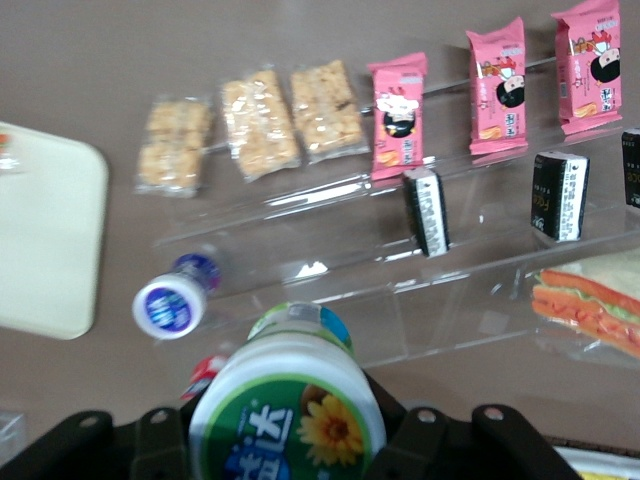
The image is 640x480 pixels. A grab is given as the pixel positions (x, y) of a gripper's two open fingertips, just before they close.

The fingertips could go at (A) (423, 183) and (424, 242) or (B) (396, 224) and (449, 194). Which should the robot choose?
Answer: B

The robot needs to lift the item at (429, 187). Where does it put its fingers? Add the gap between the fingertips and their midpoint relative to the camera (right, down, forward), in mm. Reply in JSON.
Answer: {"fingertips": [[395, 215], [448, 204]], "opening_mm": 52, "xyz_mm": [93, -30, 368]}

